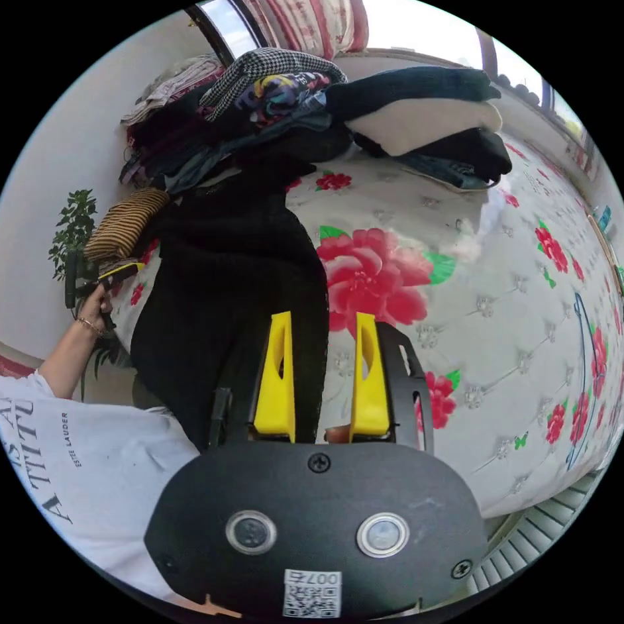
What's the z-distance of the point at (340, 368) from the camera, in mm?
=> 273mm
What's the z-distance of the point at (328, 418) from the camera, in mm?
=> 250mm
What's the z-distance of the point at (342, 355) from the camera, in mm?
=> 279mm
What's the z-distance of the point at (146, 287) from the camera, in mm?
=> 489mm
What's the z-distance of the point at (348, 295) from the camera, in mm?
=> 310mm
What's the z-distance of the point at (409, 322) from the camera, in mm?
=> 271mm
